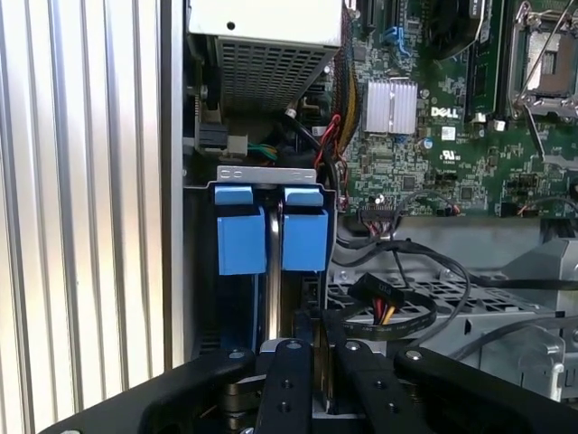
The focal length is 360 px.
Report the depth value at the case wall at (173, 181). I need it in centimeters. 14.1
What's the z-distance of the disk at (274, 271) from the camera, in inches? 6.7
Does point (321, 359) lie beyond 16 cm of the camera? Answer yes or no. no
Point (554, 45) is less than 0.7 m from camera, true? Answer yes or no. yes
